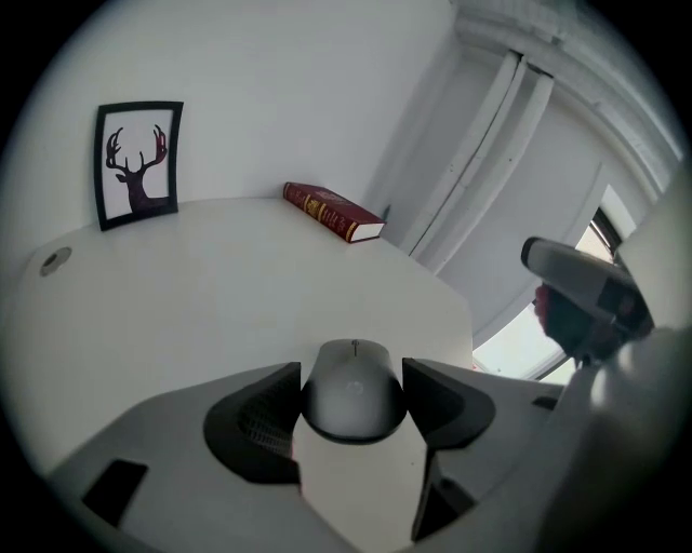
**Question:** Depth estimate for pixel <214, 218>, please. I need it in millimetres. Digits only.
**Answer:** 238

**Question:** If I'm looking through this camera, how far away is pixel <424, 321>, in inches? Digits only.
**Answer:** 9.9

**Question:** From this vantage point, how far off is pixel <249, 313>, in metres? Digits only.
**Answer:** 0.147

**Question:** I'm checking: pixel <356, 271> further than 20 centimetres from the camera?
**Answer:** yes

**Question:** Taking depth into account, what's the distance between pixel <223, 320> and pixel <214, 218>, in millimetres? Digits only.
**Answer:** 222

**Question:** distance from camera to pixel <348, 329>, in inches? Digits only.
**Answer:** 7.2

